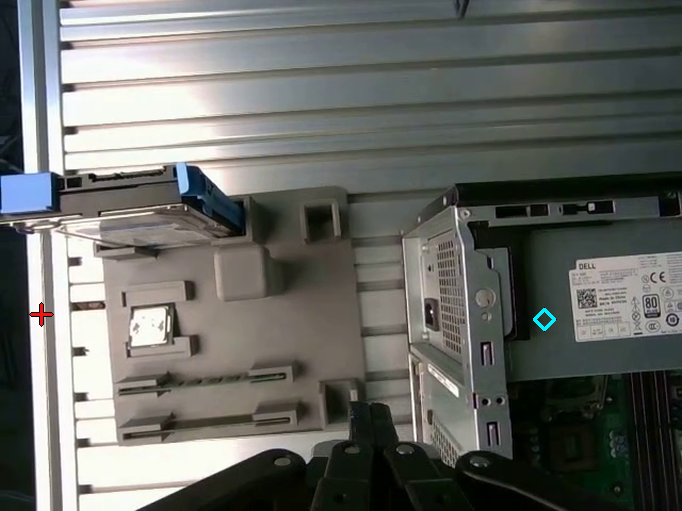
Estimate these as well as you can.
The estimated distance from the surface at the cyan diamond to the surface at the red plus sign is 40.2 cm.
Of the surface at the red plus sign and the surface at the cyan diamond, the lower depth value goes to the surface at the cyan diamond.
